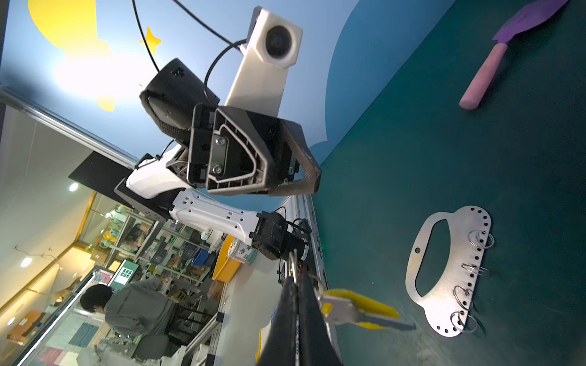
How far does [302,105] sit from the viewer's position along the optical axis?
0.690 m

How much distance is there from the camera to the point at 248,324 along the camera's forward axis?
586 mm

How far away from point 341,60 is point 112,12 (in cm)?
64.6

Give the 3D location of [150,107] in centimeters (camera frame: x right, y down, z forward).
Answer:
(-15.1, -5.8, 21.4)

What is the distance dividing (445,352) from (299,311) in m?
0.265

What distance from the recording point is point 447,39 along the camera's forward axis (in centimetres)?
49.3

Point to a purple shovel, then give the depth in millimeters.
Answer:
(519,22), 327 millimeters

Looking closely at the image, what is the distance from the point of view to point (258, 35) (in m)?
0.146

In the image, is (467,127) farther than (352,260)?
No

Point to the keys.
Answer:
(352, 312)

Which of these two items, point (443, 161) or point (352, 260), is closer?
point (443, 161)

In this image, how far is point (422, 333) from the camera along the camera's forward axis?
0.249m

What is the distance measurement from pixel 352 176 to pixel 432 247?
10.39 inches

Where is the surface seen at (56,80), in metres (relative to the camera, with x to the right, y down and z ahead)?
(-0.721, -0.243, 0.616)

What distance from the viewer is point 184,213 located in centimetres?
42.6

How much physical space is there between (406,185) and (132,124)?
0.824 meters

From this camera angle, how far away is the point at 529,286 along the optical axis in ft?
0.652

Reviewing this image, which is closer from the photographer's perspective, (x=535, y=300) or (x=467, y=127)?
(x=535, y=300)

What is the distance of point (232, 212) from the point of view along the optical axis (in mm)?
465
